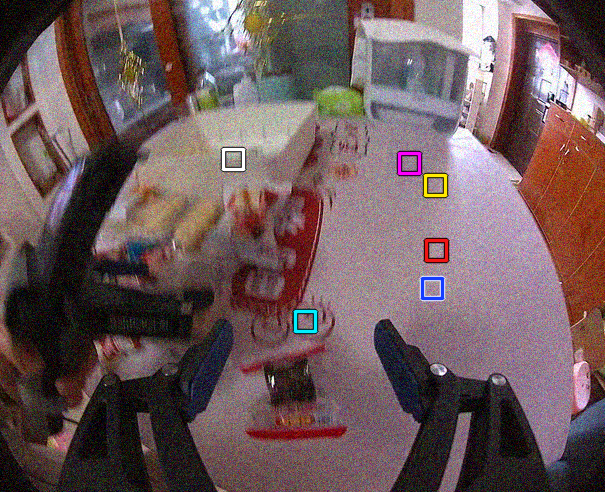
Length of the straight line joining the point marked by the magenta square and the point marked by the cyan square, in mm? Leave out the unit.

358

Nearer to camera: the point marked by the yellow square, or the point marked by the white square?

point marked by the white square

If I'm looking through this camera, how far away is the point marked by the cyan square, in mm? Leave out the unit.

223

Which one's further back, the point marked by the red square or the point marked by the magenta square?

point marked by the magenta square

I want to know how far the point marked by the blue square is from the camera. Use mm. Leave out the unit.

232

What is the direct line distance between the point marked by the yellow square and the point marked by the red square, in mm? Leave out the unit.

155

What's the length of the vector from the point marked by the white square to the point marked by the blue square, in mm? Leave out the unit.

283

